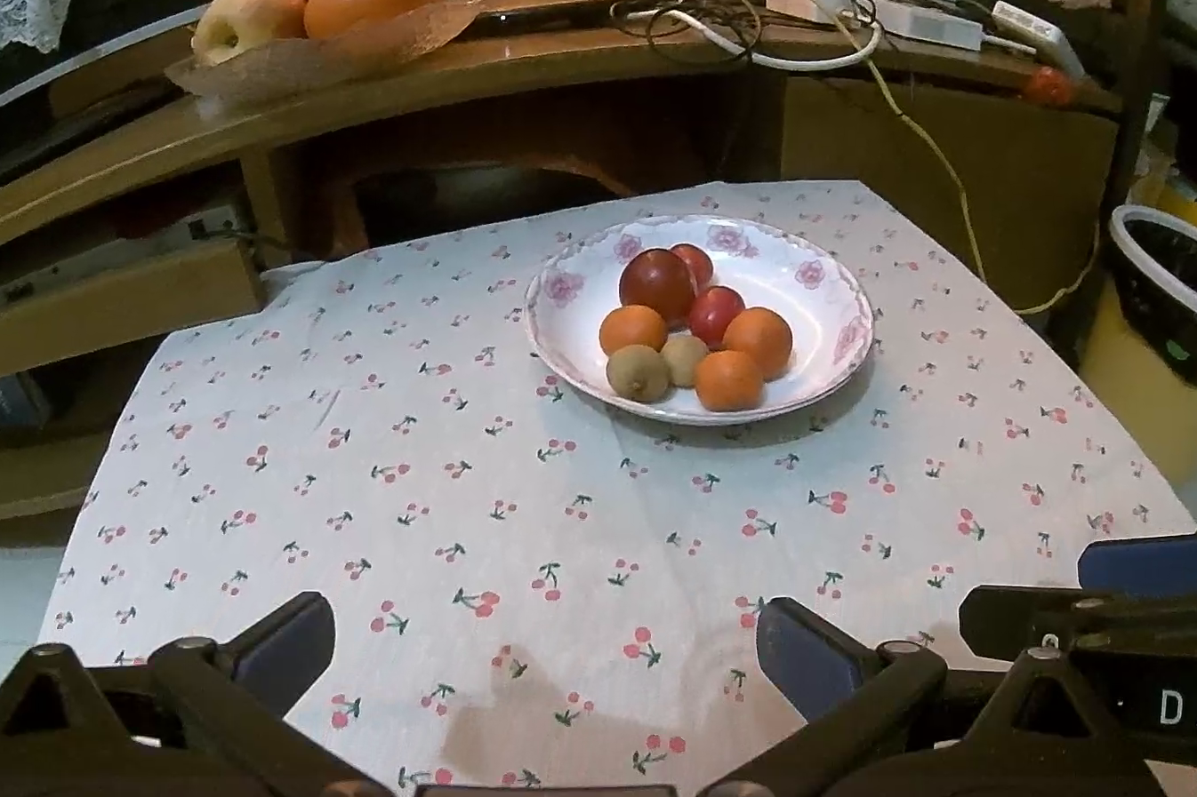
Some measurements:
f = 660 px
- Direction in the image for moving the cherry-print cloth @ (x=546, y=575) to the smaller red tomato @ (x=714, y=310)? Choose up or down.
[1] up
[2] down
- 1
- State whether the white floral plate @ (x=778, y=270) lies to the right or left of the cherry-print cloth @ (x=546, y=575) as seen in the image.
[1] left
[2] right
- 2
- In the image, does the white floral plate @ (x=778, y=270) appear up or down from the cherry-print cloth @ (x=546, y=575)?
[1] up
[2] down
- 1
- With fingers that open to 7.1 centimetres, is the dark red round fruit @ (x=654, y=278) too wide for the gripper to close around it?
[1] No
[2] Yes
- 1
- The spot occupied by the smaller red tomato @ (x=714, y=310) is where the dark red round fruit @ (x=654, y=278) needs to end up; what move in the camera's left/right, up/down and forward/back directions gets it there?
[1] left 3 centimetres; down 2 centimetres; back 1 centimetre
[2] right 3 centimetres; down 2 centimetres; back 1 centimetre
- 2
